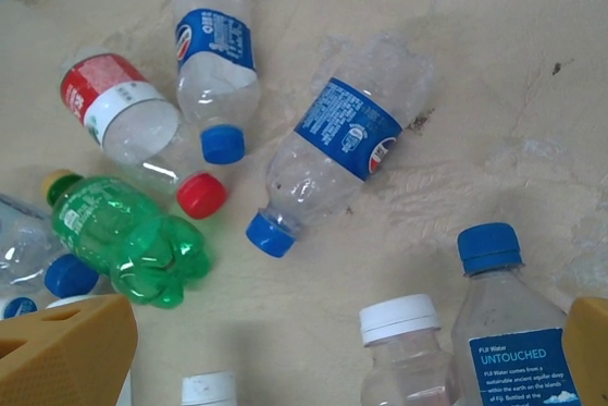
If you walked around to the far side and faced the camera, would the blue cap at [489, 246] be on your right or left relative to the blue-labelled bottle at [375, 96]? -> left
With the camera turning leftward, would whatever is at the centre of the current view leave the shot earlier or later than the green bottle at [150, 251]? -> earlier
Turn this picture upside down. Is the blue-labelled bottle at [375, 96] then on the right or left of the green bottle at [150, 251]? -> left
